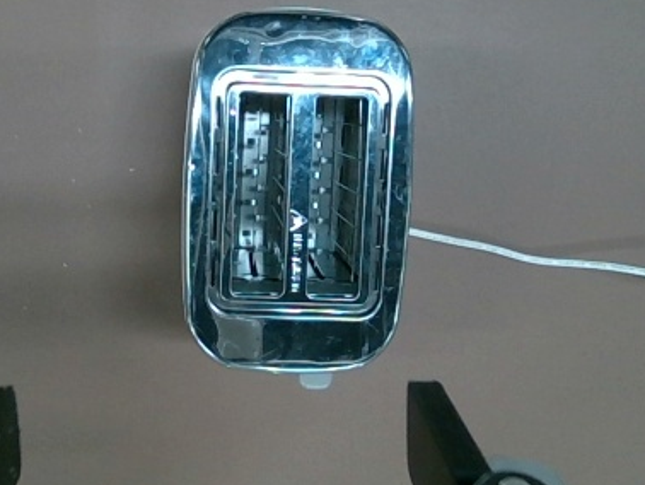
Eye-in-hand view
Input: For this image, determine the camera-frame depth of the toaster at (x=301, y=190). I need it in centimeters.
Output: Looks like 44.9cm.
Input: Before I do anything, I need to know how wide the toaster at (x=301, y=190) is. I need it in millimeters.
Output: About 155mm, judging by the image.
